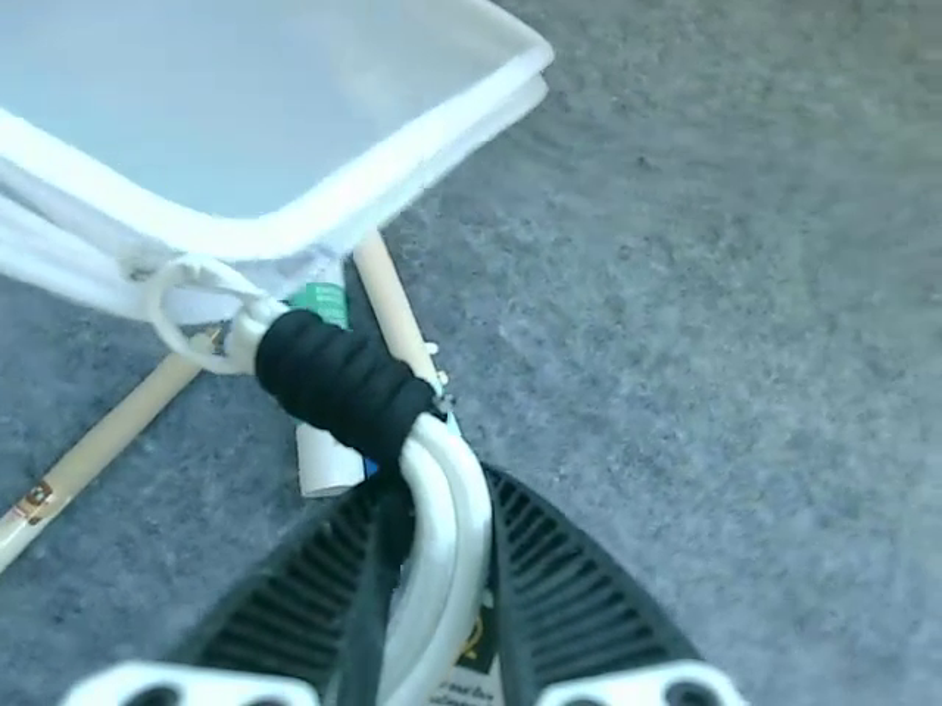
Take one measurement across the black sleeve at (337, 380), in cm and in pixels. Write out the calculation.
Real span: about 3.0 cm
Edge pixels: (263, 338), (413, 423)
Span in the image = sqrt((413 - 263)^2 + (423 - 338)^2) = 172 px
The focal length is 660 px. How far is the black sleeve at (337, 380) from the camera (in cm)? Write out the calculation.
Depth = focal length * real span / span in the image = 660 * 3.0 / 172 = 11.5 cm
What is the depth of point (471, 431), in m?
0.225
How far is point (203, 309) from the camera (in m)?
0.126
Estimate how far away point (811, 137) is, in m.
0.285
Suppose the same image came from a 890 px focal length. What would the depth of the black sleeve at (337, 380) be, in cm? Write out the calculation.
Depth = focal length * real span / span in the image = 890 * 3.0 / 172 = 15.5 cm
